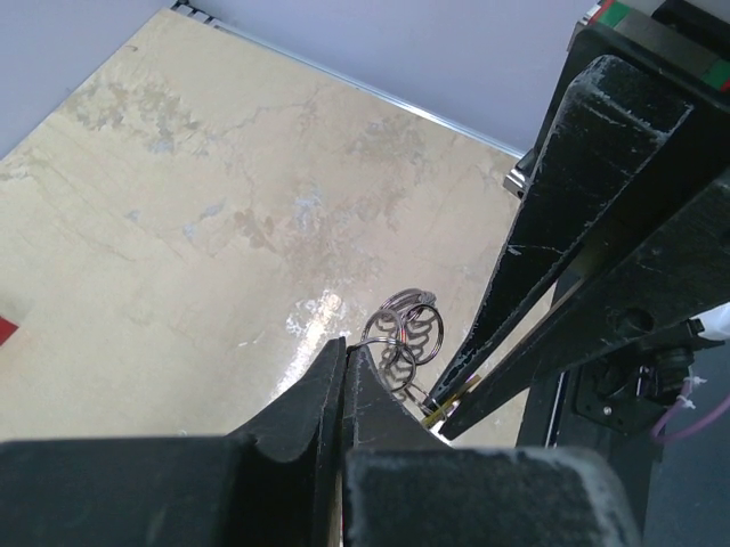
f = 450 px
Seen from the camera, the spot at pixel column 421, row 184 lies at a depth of 24in.
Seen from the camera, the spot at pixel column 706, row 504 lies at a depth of 19in.
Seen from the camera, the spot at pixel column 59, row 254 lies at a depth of 20in.
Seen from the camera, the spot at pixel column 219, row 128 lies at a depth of 24in.
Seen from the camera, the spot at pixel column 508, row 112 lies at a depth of 27in.
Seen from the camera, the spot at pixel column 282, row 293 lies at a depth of 21in.
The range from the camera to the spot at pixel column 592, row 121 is 4in.
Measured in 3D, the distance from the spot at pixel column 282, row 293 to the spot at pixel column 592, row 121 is 18in.
